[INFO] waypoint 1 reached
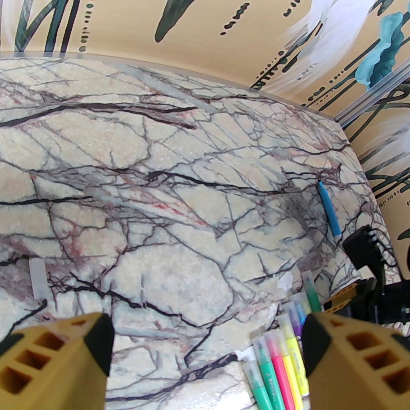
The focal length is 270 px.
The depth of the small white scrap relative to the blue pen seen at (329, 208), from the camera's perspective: closer.
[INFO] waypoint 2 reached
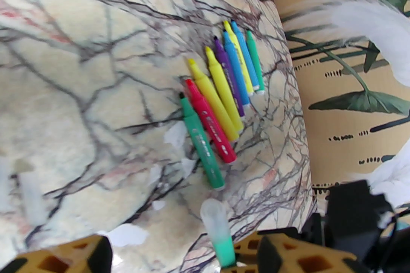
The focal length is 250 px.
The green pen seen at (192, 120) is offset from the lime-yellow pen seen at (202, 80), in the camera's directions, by 0.5 in to the left, 1.8 in down and 0.9 in back.
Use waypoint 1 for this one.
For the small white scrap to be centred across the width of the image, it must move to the right.
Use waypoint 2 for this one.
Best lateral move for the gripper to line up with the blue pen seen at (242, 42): right.
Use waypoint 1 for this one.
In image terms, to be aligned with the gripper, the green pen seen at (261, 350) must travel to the left.
